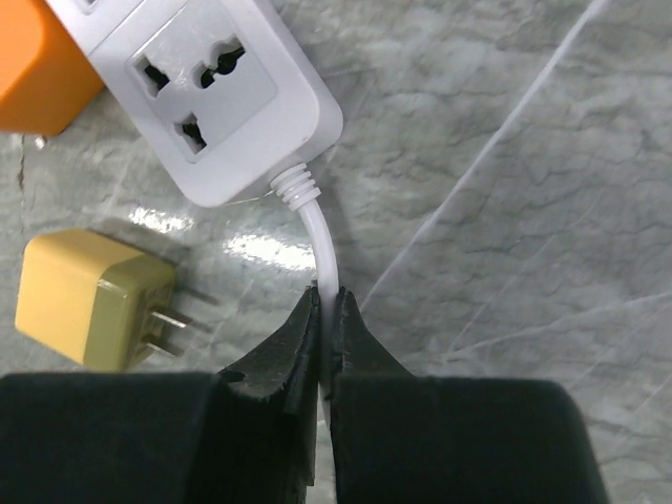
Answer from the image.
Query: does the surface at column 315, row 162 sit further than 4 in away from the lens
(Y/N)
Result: Y.
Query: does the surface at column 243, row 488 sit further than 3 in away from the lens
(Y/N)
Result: N.
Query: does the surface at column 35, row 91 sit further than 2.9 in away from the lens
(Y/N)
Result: Y.
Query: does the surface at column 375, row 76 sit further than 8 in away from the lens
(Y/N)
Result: N.
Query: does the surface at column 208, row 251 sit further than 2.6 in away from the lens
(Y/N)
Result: Y.
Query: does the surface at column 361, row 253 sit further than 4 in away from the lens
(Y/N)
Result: Y.
